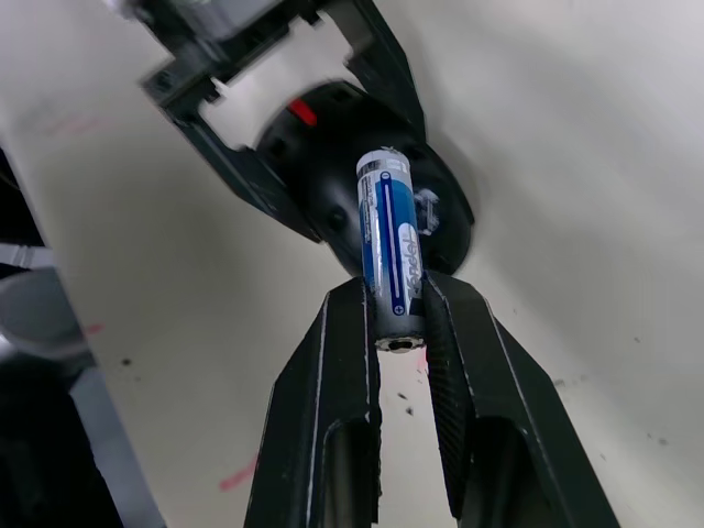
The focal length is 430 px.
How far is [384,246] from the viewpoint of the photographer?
3.92 inches

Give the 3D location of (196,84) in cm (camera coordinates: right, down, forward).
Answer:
(-5.4, -6.1, 15.0)

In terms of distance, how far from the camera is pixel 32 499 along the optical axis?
0.833 feet

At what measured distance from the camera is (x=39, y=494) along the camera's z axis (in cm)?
25.9

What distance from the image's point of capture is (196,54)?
0.147 meters

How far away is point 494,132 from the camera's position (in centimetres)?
19.4

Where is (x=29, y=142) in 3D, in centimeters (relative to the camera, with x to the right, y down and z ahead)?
(-17.9, -6.4, 23.7)

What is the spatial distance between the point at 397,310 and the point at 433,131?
13.3cm

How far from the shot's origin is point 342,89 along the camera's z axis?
7.53 inches

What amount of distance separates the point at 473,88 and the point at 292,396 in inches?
7.17

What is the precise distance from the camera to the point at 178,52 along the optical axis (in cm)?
14.8

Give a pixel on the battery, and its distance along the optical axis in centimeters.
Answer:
[389,237], 10.1 centimeters

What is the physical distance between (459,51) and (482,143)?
1.99 inches

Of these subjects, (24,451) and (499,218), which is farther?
(24,451)

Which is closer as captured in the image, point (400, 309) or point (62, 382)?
point (400, 309)

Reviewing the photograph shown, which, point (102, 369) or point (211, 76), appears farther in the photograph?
point (102, 369)

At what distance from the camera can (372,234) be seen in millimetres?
105

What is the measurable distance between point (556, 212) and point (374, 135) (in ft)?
0.273
